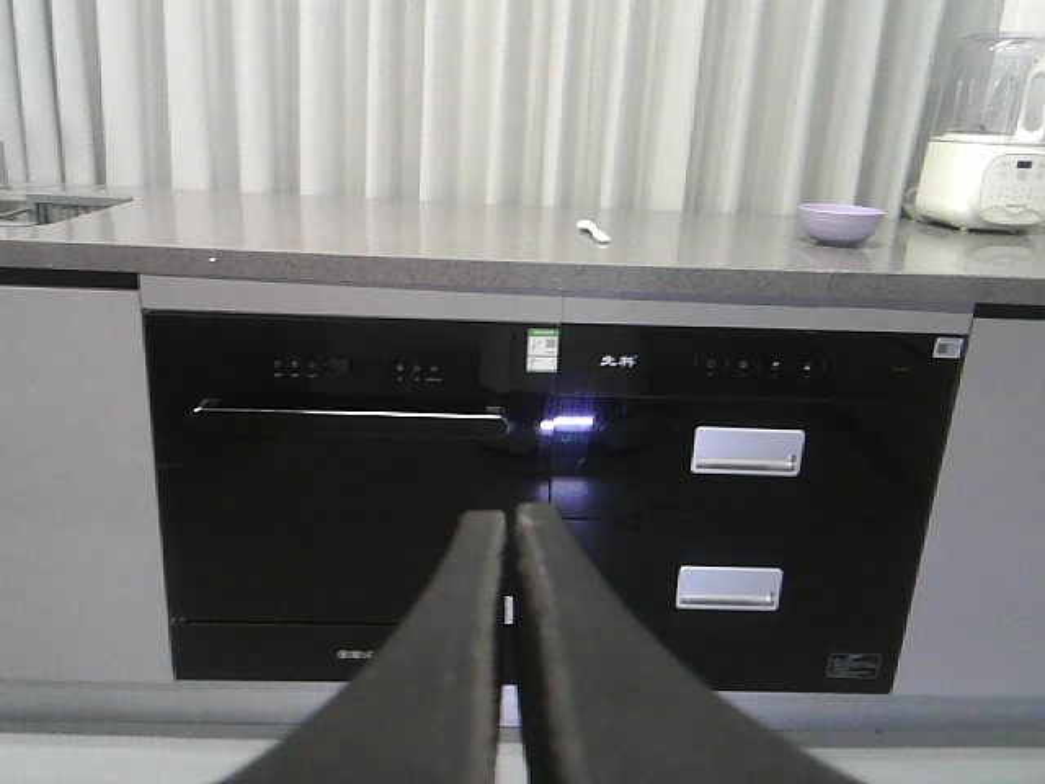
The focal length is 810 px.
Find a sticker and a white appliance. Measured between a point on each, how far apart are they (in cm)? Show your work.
Sticker: pixel (542, 338), depth ≈ 115.8 cm
White appliance: pixel (982, 180), depth ≈ 151.1 cm
Difference in the image plane ≈ 87.8 cm
Depth difference = 151.1 − 115.8 = 35.3 cm
Distance = √(difference in the image plane² + depth difference²) = √(87.8² + 35.3²) = 94.6 cm
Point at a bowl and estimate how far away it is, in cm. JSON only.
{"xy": [833, 224], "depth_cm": 130.0}
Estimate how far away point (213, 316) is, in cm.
113.2
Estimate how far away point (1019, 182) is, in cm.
151.1
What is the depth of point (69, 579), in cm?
125.5
